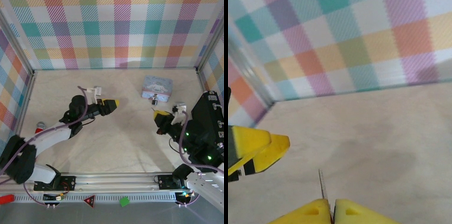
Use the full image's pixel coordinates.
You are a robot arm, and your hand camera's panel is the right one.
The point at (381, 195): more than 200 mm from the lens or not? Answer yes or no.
Yes.
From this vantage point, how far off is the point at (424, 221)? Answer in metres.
It's about 0.372 m away.
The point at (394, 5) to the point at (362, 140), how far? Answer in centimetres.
It comes to 33.8 cm.
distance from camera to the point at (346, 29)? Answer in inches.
Looks like 26.6 in.
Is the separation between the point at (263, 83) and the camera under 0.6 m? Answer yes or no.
No.
